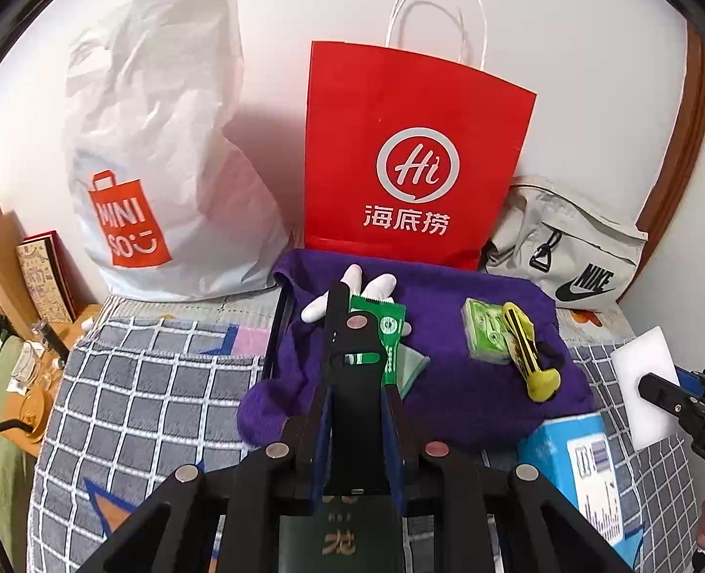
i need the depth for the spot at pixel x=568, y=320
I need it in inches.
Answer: around 15.2 inches
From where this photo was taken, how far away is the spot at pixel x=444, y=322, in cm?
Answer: around 33.3 centimetres
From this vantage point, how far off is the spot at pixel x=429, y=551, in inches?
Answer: around 6.2 inches
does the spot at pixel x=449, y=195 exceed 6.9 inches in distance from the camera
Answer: yes
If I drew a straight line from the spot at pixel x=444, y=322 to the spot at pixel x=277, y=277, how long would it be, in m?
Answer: around 0.194 metres
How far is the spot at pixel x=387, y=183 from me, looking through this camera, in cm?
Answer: around 29.5 centimetres
